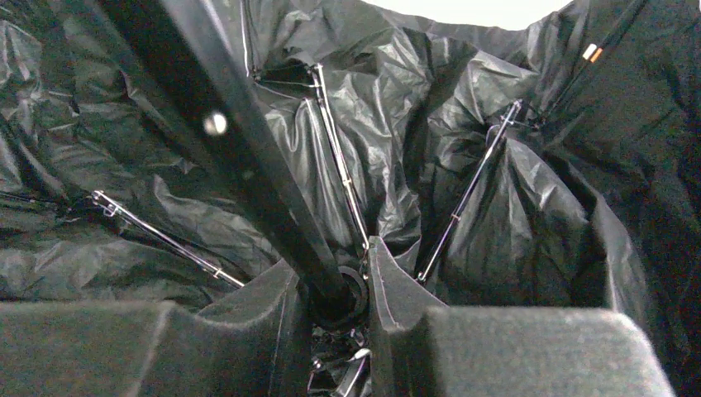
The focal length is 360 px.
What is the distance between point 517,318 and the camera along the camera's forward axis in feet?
0.109

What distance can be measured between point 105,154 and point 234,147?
256mm

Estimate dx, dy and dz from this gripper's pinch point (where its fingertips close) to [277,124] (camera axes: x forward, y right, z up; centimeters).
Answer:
(7.5, -4.4, 6.4)

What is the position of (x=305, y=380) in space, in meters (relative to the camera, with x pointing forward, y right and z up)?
(0.113, -0.016, -0.058)

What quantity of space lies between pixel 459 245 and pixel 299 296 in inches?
6.39

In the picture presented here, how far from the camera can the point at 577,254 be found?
217 millimetres

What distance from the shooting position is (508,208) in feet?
0.749

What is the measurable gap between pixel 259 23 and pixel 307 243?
218 millimetres

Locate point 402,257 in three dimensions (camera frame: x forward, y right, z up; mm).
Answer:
(235, 30, -40)

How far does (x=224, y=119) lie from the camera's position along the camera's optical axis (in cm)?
4.3

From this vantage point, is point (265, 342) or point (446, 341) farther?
point (265, 342)

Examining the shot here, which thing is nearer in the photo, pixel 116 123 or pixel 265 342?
pixel 265 342

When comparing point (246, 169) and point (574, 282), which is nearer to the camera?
point (246, 169)

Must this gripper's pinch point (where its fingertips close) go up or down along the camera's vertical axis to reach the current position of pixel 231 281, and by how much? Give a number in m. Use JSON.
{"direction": "down", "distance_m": 0.036}

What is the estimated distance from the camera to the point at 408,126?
24.4 centimetres

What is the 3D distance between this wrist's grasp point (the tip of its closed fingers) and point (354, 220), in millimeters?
88

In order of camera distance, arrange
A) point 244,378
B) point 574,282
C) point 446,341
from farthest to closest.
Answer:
point 574,282 → point 244,378 → point 446,341

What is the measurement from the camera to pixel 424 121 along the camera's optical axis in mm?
238

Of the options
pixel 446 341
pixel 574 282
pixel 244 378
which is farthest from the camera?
pixel 574 282

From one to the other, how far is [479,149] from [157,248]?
0.712 ft

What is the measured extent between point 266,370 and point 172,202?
19.2 cm

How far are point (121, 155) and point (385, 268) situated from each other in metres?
0.229

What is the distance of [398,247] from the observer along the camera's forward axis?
0.773ft

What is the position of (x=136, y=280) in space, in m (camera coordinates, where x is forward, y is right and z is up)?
(0.213, -0.132, -0.050)

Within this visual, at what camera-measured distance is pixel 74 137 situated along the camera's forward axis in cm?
24.4

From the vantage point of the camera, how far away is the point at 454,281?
240 millimetres

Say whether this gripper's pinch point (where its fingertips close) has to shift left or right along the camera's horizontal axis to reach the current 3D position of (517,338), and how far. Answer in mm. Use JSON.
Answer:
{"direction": "right", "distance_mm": 20}
